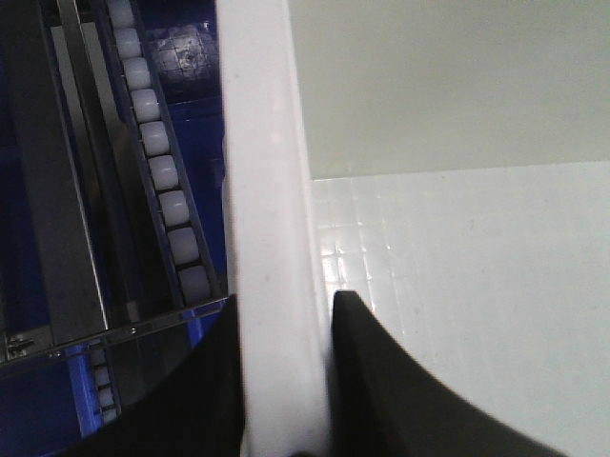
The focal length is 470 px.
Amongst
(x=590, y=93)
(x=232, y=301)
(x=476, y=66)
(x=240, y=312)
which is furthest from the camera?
(x=590, y=93)

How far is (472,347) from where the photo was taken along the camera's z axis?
30.5 cm

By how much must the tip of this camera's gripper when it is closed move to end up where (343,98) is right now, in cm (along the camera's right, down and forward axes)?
(2.4, -8.3, 10.8)

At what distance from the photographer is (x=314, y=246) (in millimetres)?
96

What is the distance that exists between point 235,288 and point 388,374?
0.033 metres

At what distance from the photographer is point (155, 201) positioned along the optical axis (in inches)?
16.78

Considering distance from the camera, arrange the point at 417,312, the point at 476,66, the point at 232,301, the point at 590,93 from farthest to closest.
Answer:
the point at 417,312, the point at 590,93, the point at 476,66, the point at 232,301

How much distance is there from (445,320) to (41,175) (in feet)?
1.104

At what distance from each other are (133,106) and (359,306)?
424 mm

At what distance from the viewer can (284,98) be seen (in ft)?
0.347

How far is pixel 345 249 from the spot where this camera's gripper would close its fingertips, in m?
0.200

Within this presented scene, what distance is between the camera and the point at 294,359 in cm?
8.8

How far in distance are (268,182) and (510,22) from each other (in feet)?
0.481

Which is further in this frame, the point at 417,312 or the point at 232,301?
the point at 417,312

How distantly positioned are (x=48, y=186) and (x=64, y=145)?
0.041 meters

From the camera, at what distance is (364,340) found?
93 millimetres

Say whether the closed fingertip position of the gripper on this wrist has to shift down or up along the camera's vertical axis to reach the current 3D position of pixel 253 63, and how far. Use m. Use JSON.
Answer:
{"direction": "up", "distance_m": 0.063}

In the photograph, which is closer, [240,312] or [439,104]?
[240,312]

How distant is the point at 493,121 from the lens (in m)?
0.276

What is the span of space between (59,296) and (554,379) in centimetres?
35.0

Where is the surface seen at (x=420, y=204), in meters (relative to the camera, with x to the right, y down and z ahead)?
(0.089, -0.002, 0.330)

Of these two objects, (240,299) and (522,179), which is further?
(522,179)

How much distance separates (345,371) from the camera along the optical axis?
99mm

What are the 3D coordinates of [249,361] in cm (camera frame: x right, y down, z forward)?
(-0.8, 2.8, 8.8)

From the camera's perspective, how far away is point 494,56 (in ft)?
0.698

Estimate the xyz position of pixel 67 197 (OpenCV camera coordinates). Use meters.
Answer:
(-0.185, -0.008, 0.390)

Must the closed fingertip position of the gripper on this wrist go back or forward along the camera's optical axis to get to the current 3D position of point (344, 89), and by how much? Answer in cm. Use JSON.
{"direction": "forward", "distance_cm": 10.0}
